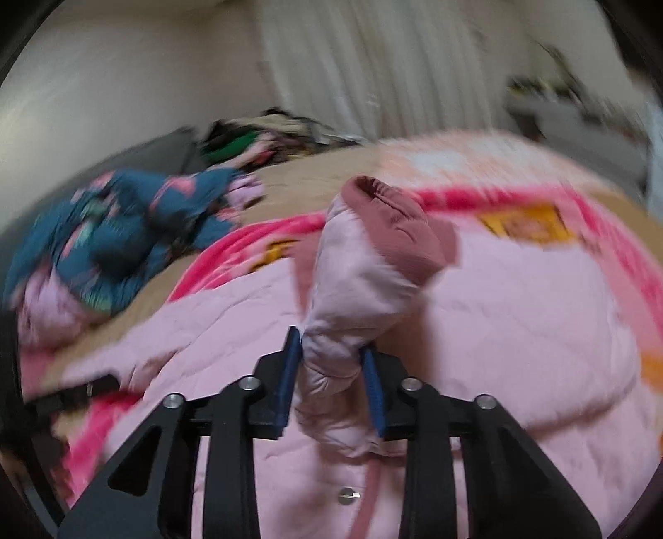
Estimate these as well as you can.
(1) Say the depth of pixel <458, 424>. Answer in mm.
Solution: 63 mm.
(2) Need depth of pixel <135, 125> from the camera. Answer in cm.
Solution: 128.0 cm.
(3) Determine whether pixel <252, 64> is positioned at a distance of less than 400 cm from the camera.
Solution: Yes.
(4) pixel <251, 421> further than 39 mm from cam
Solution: Yes.
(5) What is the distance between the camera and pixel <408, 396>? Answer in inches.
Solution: 2.8 in.
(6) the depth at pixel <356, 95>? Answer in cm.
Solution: 198.2 cm.
